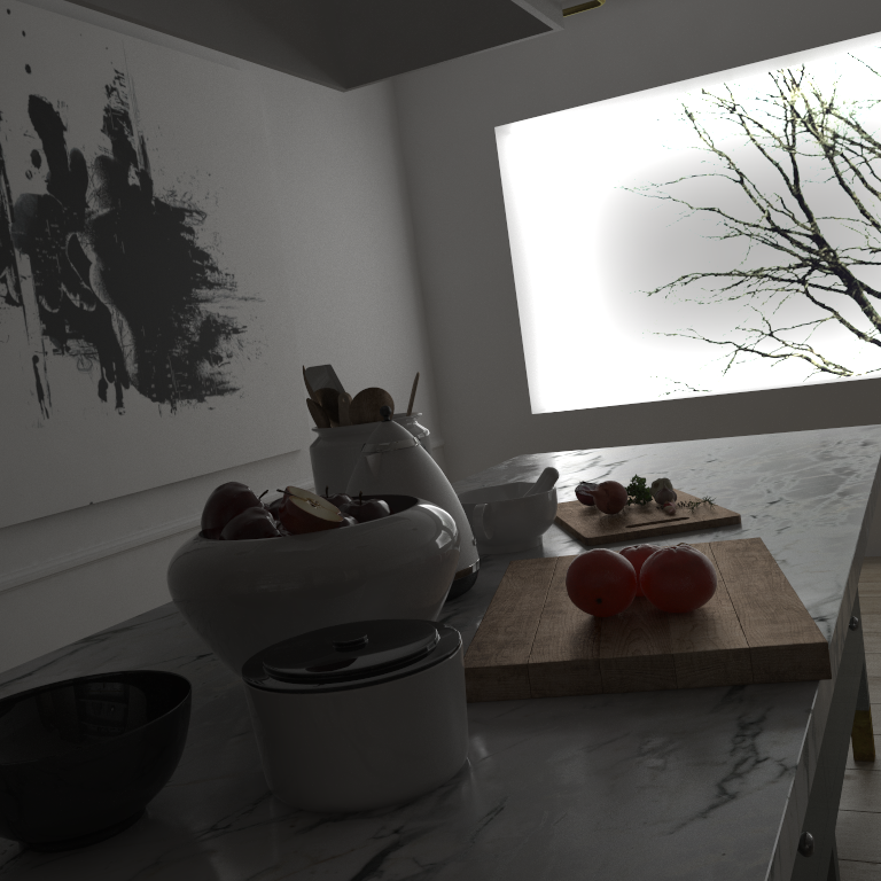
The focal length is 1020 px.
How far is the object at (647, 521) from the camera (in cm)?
155.9
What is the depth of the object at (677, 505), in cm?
152.9
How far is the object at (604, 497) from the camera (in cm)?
153.9
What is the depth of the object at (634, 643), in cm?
100.4
